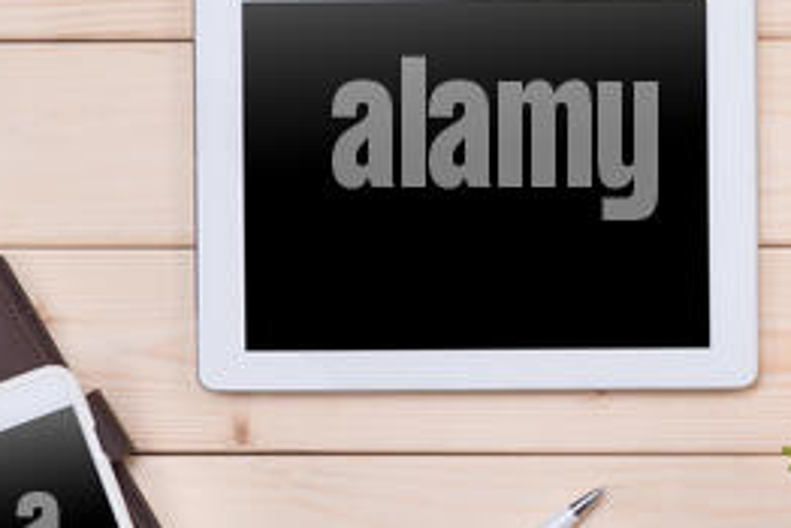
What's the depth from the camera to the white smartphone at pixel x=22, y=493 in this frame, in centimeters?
83.9 centimeters.
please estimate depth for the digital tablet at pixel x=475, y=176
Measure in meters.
0.845 meters.
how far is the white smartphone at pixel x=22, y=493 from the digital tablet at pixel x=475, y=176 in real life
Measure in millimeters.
235 millimeters.
